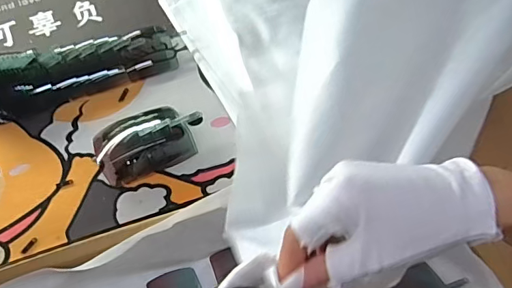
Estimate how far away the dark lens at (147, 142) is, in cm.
58.3
